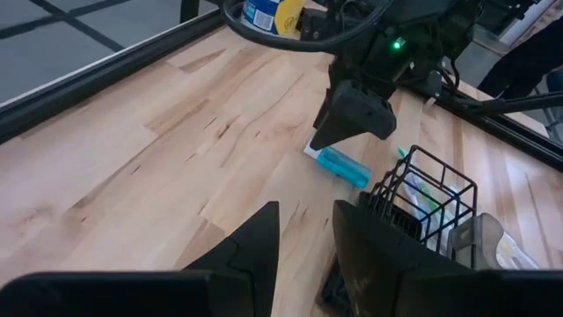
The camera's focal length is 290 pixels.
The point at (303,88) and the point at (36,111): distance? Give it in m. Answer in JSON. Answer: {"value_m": 0.346}
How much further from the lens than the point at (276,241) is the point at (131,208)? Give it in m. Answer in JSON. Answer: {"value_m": 0.175}
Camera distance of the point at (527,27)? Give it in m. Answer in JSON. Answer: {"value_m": 3.356}
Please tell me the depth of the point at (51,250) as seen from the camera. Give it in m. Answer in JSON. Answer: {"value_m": 0.223}
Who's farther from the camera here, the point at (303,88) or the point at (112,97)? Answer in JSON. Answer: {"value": "point at (303,88)"}
